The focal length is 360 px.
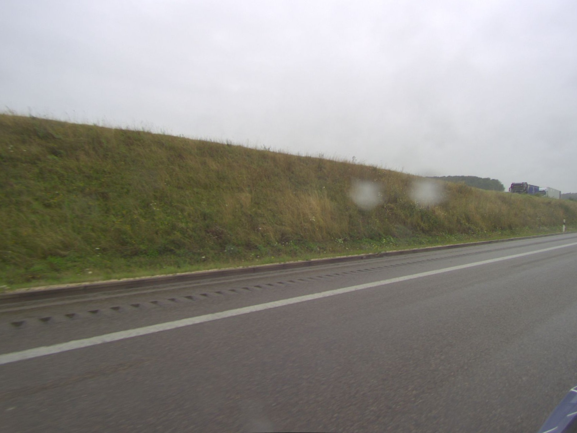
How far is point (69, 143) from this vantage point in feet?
43.7

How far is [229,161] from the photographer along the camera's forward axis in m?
18.0

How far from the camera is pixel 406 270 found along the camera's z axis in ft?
30.6

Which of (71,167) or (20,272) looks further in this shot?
(71,167)

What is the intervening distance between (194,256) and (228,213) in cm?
293

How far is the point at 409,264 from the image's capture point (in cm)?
1037

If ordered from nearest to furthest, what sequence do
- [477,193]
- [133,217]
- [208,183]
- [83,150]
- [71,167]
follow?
1. [133,217]
2. [71,167]
3. [83,150]
4. [208,183]
5. [477,193]

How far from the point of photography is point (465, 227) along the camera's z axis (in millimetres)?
24541

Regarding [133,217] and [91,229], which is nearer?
[91,229]

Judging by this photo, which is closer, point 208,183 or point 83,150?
point 83,150

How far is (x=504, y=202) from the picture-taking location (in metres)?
34.7

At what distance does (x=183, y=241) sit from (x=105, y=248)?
229cm

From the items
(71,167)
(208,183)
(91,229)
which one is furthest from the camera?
(208,183)

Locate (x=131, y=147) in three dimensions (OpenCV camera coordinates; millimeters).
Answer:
(-6649, -2817, 15314)

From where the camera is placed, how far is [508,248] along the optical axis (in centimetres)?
1570

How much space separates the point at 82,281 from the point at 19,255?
299cm

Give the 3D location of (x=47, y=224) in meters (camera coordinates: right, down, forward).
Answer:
(-6.58, 0.22, 9.92)

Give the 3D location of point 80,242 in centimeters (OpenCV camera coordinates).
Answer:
(-570, 69, 995)

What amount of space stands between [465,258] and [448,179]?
25.7m

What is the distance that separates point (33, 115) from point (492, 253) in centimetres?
1878

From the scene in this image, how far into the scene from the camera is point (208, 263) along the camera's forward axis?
1114cm

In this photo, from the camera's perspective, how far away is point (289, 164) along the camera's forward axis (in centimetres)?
2064

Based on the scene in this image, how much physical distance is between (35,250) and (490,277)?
11.2 metres
